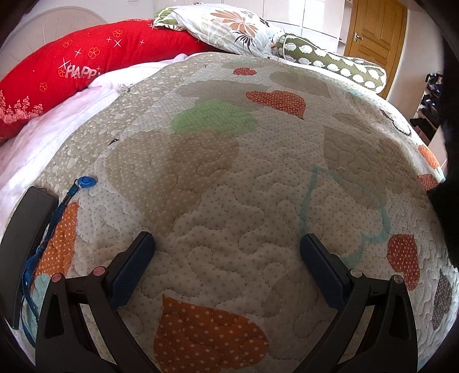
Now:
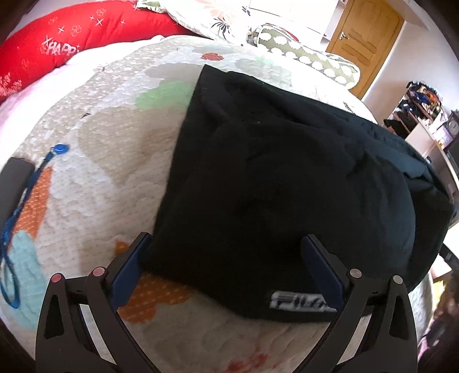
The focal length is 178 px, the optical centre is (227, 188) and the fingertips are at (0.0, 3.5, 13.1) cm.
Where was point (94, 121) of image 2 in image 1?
[125, 148]
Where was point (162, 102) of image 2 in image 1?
[203, 124]
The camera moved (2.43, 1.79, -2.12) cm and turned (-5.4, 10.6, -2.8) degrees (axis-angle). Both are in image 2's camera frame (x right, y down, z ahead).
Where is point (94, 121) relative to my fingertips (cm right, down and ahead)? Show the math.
Same point in image 1: (125, 148)
Lens distortion: too large to triangulate
Estimated depth ≈ 15.2 cm
Right of the camera ≈ -15.3 cm
Down from the camera ≈ -7.7 cm
From the fingertips = (right, down, depth) − fingertips = (-15.3, -7.7, 15.2) − (0.0, 3.5, 13.1) = (-15.3, -11.2, 2.1) cm
Would the fingertips close on that exact spot? no
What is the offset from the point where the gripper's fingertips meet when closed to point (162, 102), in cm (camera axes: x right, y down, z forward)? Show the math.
Same point in image 1: (203, 124)
Lens distortion: too large to triangulate
Estimated depth ≈ 18.6 cm
Right of the camera ≈ -7.8 cm
Down from the camera ≈ -10.3 cm
From the fingertips = (right, down, depth) − fingertips = (-7.8, -10.3, 18.6) − (0.0, 3.5, 13.1) = (-7.8, -13.8, 5.5) cm
Would the fingertips close on that exact spot? no
